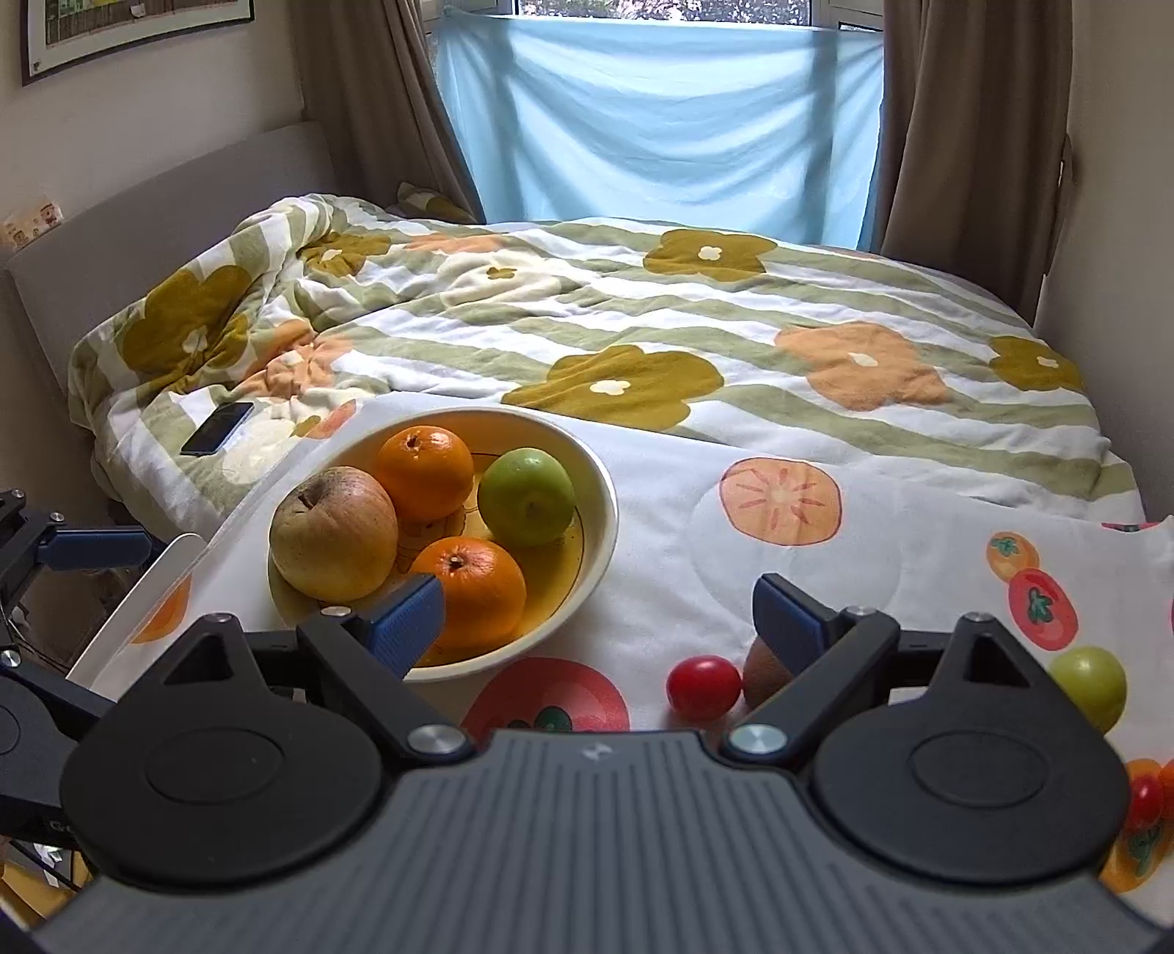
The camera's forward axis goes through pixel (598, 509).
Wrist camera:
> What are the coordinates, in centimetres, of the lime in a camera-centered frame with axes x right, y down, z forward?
(-3.4, 2.3, 27.8)
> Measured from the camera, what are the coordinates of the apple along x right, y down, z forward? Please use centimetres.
(-12.4, 3.7, 23.9)
